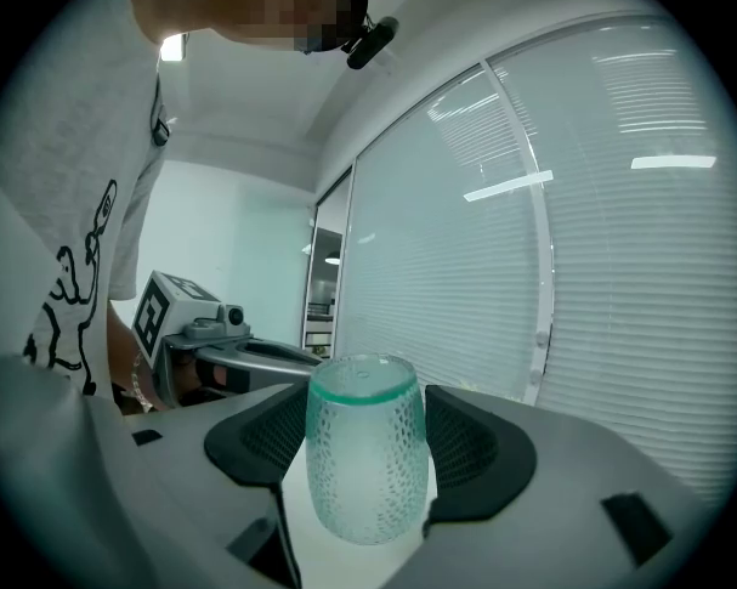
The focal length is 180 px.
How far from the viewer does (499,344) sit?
1.485 feet

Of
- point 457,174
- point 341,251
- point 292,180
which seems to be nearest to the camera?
point 457,174

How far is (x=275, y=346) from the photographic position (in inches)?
6.57

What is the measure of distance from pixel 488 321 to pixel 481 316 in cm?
2.7

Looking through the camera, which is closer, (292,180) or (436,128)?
(436,128)

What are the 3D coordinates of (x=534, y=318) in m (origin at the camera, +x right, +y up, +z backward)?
(0.432, -0.064, -0.384)

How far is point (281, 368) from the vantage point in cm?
11.5

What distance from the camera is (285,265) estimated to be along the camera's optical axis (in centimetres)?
192.6

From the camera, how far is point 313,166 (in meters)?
2.072

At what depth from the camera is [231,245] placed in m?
1.630

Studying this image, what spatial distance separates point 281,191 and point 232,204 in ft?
1.896

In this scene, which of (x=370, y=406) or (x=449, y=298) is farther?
(x=449, y=298)

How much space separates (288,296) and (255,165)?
1.650m

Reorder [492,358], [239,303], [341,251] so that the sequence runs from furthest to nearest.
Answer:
1. [239,303]
2. [341,251]
3. [492,358]

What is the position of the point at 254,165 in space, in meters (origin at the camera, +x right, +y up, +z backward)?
(-1.356, 1.542, -1.709)

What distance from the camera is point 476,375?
491 millimetres

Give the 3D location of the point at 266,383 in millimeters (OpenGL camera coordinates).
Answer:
(-70, -62, -110)

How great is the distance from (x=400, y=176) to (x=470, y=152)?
1.306 ft

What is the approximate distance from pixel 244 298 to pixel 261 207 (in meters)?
1.032

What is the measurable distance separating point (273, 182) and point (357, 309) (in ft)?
6.298

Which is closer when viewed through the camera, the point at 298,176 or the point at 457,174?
the point at 457,174

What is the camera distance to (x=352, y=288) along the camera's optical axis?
3.704 feet

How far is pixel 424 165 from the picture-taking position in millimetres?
737
